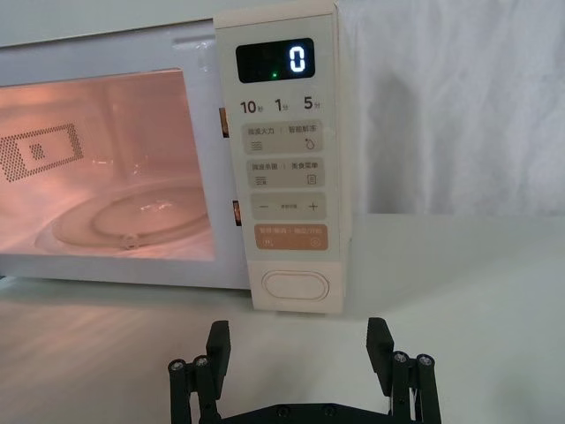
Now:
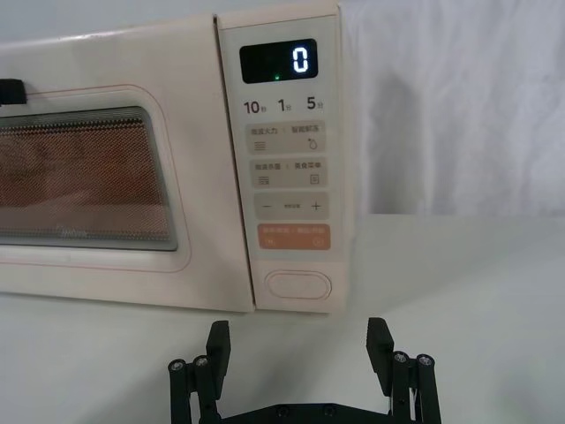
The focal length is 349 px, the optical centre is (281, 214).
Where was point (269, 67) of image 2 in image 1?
[266, 67]
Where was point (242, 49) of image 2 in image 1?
[238, 48]
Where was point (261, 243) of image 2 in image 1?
[258, 243]
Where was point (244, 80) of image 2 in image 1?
[241, 80]
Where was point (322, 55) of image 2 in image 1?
[319, 54]
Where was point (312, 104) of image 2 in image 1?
[310, 104]
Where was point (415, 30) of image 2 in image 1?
[413, 29]
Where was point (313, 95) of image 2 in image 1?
[310, 95]
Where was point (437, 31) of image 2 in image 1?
[436, 30]
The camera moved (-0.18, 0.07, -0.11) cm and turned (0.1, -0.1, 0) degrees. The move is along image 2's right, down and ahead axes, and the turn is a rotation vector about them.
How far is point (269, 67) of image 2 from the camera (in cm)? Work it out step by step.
Match in image 1: (266, 67)
Lens distortion: small
Without the rotation = (266, 67) rotated by (-0.1, 0.1, 0) degrees = (267, 68)
Disparity in x = 267 − 269 = -2 px, too small to triangulate
Depth ≈ 23.2 cm
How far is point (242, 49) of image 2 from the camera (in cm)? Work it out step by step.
Match in image 1: (238, 48)
Lens distortion: small
Without the rotation = (238, 48) rotated by (-0.1, 0.1, 0) degrees = (239, 49)
Disparity in x = 239 − 242 = -3 px, too small to triangulate
Depth ≈ 23.0 cm
